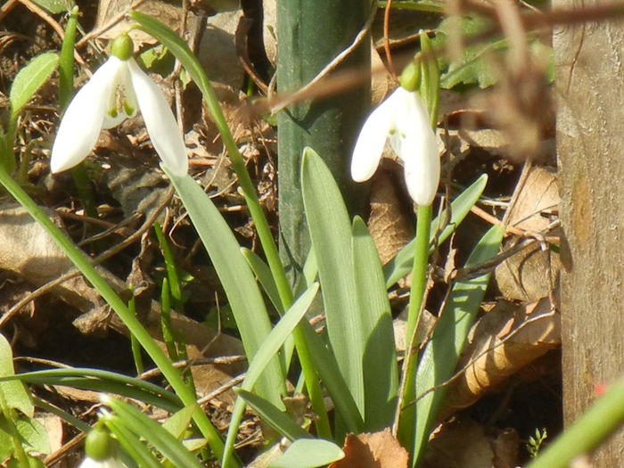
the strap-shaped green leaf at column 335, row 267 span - 82 millimeters
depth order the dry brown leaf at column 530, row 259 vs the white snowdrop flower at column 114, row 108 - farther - the dry brown leaf
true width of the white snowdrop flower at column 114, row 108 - 38 millimeters
